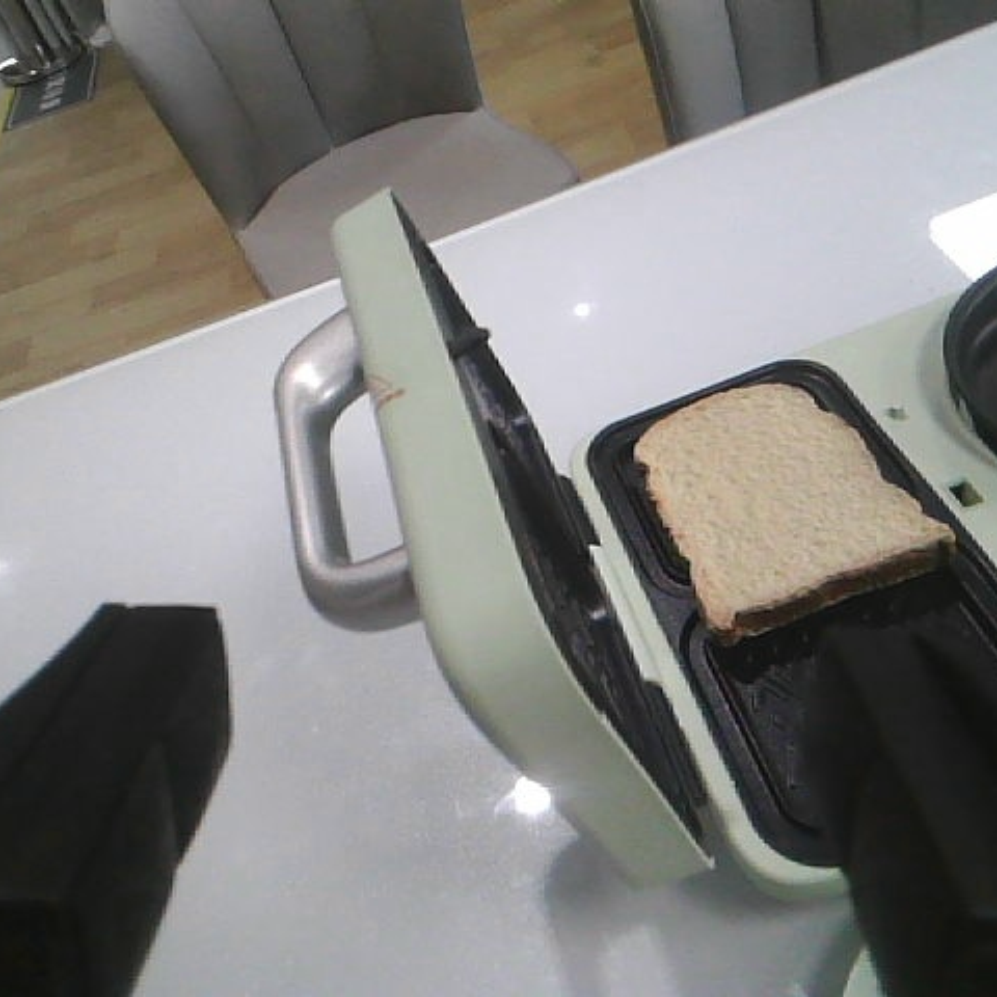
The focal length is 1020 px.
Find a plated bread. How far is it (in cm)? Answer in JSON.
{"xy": [775, 503], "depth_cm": 45.9}
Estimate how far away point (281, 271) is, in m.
1.427
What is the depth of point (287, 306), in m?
0.805
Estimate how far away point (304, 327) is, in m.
0.782
